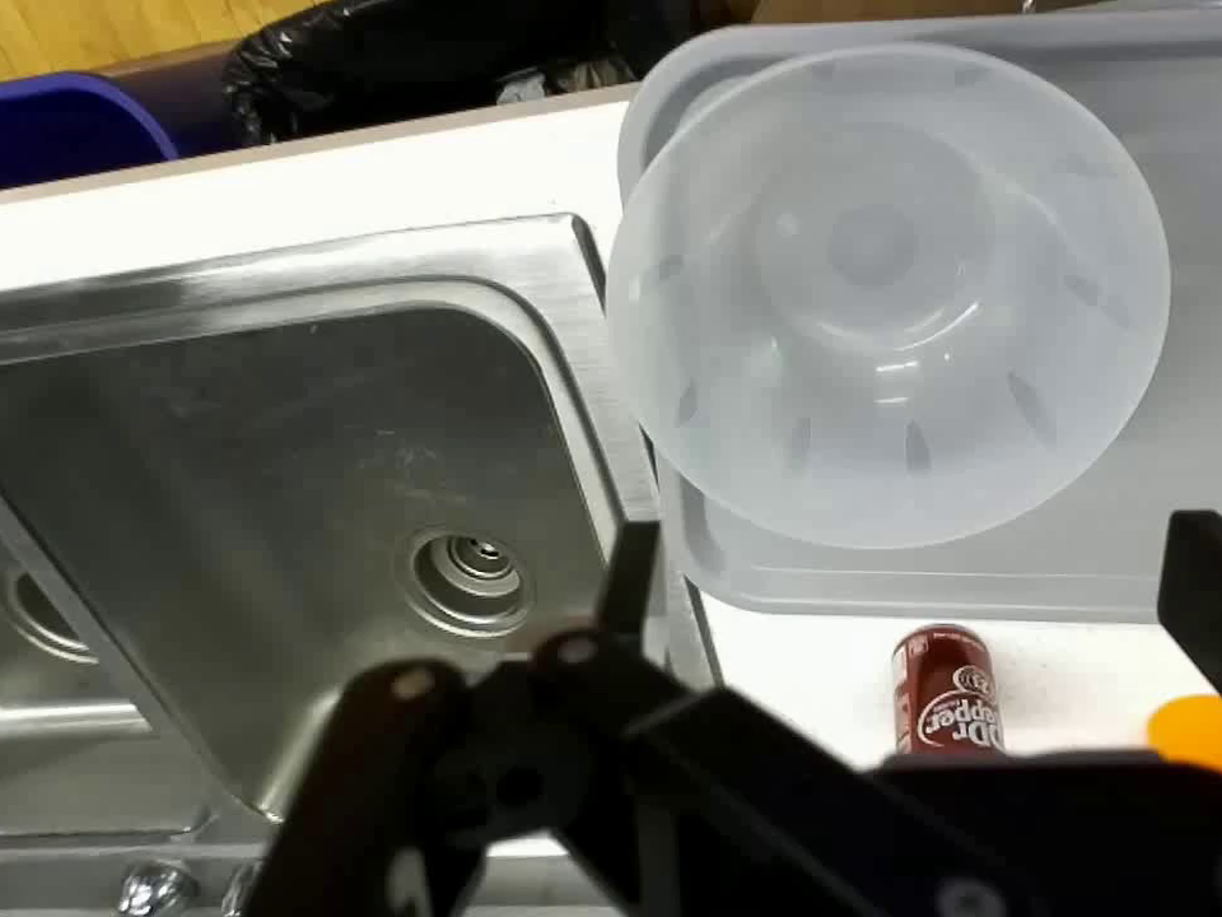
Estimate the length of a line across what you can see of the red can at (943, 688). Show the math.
Actual size ≈ 5.3 cm
Edges: (895, 691), (993, 686)
Apparent size = √((993 - 895)² + (691 - 686)²) = 98 px
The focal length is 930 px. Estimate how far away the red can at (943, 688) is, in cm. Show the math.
Depth = focal length · actual size / apparent size = 930 · 5.3 / 98 = 50.3 cm
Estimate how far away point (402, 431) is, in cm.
65.8
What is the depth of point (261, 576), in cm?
73.8
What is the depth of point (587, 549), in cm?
70.7
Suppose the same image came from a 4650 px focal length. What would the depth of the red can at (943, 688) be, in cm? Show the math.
Depth = focal length · actual size / apparent size = 4650 · 5.3 / 98 = 251.5 cm
